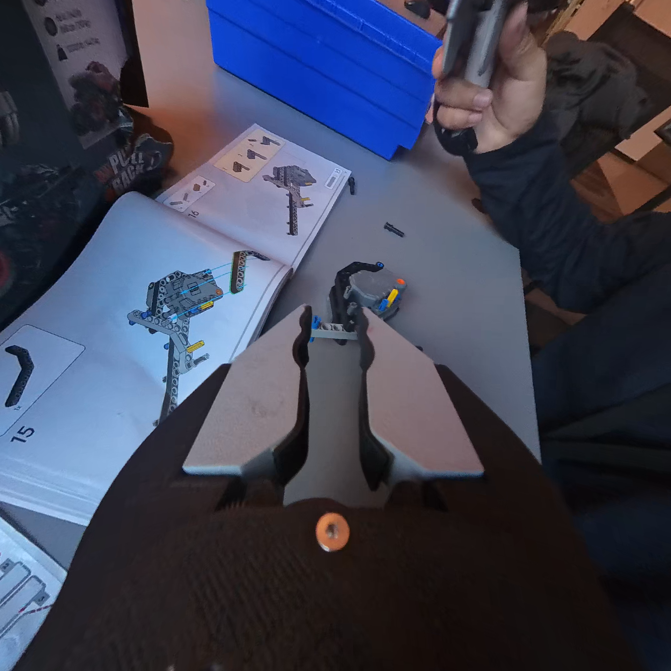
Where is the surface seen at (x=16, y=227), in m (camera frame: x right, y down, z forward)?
(-0.162, -0.055, 0.143)

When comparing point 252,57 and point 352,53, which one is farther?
point 252,57

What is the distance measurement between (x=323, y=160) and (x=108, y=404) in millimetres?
332

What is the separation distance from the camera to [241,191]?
0.889ft

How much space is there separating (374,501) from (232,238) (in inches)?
8.20

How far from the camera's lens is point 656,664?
0.541 ft

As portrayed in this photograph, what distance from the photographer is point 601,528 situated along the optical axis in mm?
209

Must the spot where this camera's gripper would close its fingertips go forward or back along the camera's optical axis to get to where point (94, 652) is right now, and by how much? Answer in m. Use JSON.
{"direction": "back", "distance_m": 0.114}

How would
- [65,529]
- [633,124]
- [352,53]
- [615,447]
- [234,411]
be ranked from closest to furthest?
[234,411] → [65,529] → [615,447] → [352,53] → [633,124]

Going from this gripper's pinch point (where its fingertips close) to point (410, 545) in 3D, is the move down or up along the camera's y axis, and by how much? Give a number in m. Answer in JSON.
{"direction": "down", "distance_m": 0.051}

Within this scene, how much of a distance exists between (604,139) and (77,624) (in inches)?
52.08

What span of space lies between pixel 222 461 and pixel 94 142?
210mm

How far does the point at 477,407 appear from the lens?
79mm

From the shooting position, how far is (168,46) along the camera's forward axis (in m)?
0.36

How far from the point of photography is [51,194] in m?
0.15

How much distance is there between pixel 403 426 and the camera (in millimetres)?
74

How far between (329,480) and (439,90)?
0.35 meters

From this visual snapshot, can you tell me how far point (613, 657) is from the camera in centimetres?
4.0

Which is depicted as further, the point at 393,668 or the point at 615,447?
the point at 615,447

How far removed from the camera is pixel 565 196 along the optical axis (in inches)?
13.74

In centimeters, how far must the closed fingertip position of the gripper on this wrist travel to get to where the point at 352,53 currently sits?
33.9

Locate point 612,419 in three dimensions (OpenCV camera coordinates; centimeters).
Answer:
(23.5, 7.1, 23.9)

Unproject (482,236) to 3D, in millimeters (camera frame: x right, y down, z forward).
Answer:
(200, -135, 383)

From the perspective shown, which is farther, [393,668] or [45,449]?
[45,449]

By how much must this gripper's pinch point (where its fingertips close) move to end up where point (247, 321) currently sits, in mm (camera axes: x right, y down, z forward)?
(-55, 6, 24)

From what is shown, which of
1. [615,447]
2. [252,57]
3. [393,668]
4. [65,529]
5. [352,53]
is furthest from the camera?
[252,57]

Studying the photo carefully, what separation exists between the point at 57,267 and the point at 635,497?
1.389ft
